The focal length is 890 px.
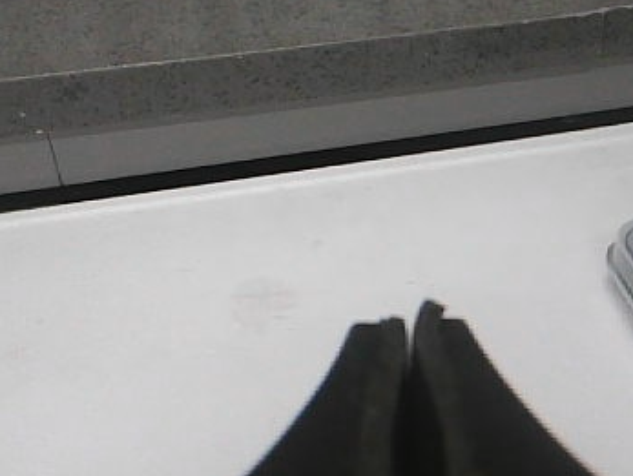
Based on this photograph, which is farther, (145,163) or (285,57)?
(145,163)

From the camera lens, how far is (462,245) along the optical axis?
547 millimetres

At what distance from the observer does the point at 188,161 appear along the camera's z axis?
0.621 m

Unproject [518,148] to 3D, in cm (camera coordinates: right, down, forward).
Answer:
(14.4, -6.3, 62.6)

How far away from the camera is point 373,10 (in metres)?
0.603

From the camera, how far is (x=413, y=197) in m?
0.589

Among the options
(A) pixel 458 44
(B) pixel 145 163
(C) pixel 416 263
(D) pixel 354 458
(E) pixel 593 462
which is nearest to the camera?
(D) pixel 354 458

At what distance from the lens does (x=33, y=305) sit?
0.538 m

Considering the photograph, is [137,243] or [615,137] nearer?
[137,243]

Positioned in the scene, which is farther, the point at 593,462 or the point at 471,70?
the point at 471,70

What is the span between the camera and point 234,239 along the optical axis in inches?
22.45

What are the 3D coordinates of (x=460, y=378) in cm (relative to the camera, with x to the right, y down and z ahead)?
(1.6, 1.6, 10.2)

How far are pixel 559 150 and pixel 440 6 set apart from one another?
0.433 ft

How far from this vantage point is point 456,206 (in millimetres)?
578

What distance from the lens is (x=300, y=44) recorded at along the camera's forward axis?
57.0cm

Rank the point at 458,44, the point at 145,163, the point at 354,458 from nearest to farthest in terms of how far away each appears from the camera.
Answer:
the point at 354,458
the point at 458,44
the point at 145,163

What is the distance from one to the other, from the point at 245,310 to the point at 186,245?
7.7 centimetres

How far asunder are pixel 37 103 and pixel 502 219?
298 millimetres

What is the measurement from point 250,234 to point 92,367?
13.1cm

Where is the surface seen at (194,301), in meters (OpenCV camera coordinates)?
(-0.069, 0.036, 0.527)

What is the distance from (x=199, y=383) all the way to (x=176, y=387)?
0.012 metres

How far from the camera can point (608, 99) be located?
63.8 cm

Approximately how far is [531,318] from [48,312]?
272 mm
